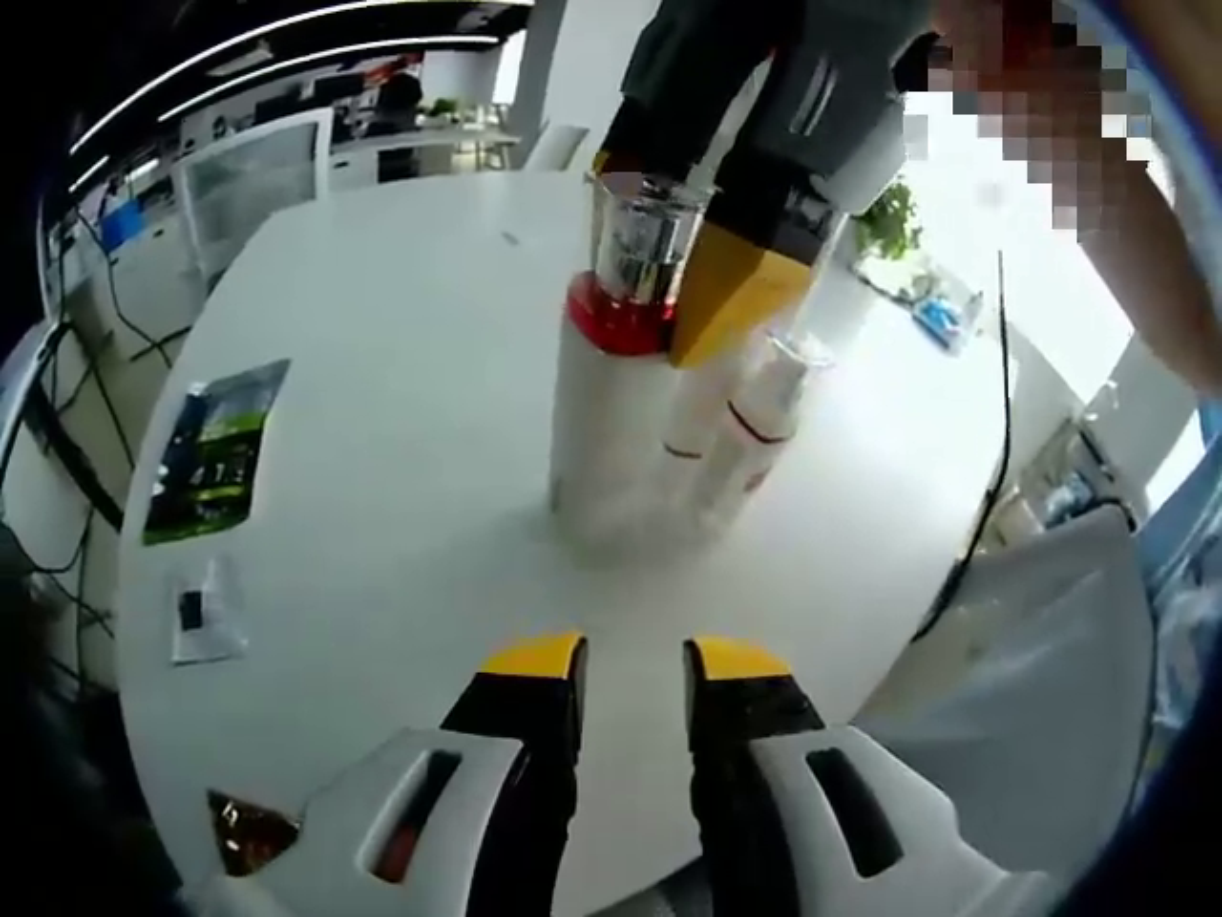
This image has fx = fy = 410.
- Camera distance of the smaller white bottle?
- around 160 mm
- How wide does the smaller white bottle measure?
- around 31 mm
